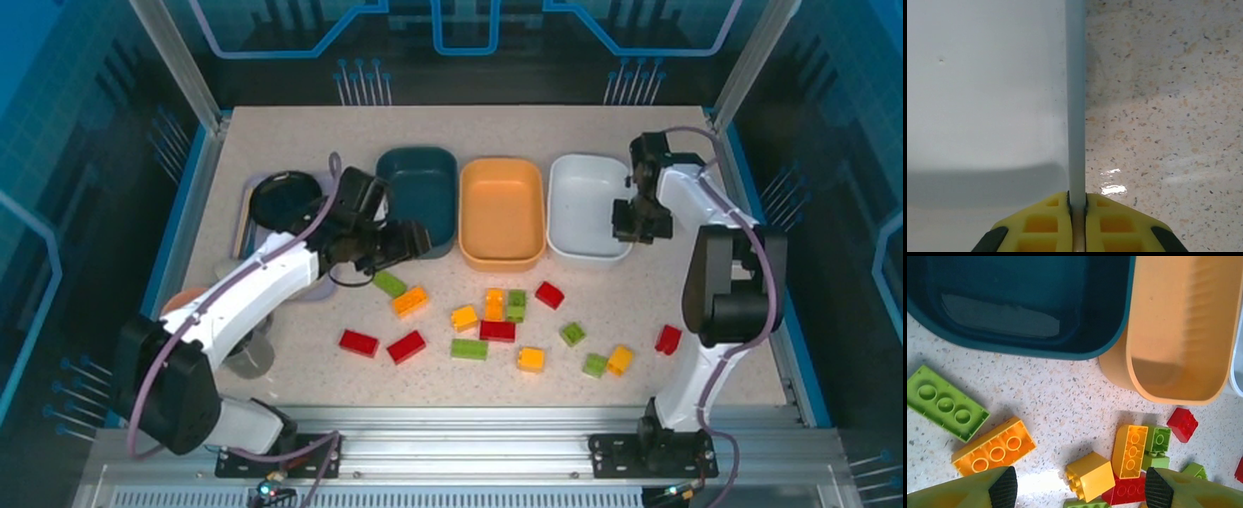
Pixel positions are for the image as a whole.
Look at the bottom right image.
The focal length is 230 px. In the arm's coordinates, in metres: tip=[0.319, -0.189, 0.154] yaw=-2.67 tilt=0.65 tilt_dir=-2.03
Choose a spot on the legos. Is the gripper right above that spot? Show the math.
Legos: pixel (1090, 476)
Spot straight below the gripper: (1007, 420)
Offset right in the picture ≈ 0.076 m
Offset up in the picture ≈ -0.064 m
Picture right, in the arm's axes = (cos(yaw), sin(yaw)) = (cos(-2.67), sin(-2.67)) = (-0.891, -0.454)
Picture up, in the arm's axes = (-sin(yaw), cos(yaw)) = (0.454, -0.891)
Move = offset right × picture right + offset up × picture up = 0.076 × (-0.891, -0.454) + (-0.064) × (0.454, -0.891) = (-0.097, 0.023) m
New position = tip + move = (0.319, -0.189) + (-0.097, 0.023) = (0.222, -0.166) m
Distance to move = √((-0.097)² + 0.023²) = 0.100 m
Lined up (within 0.02 m)? 0.100 ≥ 0.02, so no
